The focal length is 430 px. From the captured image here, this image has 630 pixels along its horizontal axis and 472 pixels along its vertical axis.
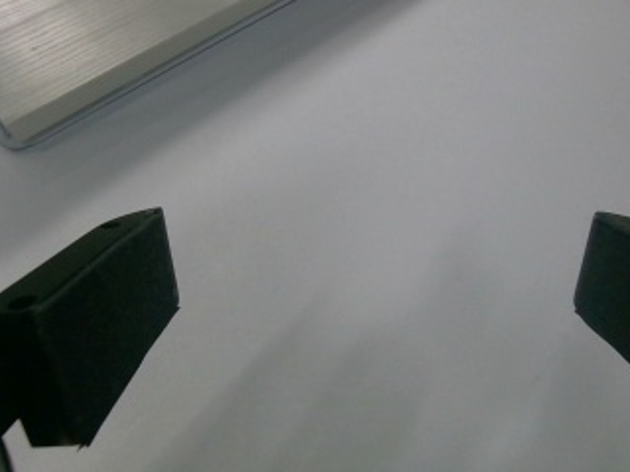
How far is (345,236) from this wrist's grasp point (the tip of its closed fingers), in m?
0.046

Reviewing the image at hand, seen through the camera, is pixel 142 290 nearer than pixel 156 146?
Yes

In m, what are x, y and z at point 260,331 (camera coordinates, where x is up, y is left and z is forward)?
(-0.031, 0.017, 0.139)

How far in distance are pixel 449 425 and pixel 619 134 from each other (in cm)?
14.7

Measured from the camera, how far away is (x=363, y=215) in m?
0.161

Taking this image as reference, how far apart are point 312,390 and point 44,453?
0.067 meters

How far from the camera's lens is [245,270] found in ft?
0.496

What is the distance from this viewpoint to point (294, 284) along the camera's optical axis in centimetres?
14.7

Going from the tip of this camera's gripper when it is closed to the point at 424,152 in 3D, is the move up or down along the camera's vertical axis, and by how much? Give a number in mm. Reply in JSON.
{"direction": "up", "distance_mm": 37}

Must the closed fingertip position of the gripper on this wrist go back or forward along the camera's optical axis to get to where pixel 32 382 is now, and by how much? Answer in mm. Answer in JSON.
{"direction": "back", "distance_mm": 46}

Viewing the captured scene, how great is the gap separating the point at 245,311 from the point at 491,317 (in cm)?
8.1

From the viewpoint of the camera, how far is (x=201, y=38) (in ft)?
0.693

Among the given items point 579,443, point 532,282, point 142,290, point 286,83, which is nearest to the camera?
point 142,290

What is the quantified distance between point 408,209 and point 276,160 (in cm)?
5.8

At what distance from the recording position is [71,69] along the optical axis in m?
0.194

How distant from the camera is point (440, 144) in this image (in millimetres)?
178

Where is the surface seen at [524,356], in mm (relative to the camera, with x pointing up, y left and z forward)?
(-38, -65, 128)

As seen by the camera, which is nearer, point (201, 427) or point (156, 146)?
point (201, 427)

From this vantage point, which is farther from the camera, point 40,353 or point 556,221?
point 556,221

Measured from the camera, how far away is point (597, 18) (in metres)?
0.219

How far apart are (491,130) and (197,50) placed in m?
0.146

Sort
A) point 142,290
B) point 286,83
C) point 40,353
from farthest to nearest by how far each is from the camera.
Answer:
point 286,83 → point 142,290 → point 40,353

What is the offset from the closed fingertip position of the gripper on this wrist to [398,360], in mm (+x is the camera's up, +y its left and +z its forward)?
(-37, -8, 20)

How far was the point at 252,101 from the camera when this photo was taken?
0.198 m

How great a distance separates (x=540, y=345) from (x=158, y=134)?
170 millimetres

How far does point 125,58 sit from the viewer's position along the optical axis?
19.6cm

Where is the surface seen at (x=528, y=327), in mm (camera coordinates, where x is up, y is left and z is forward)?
(-30, -69, 133)
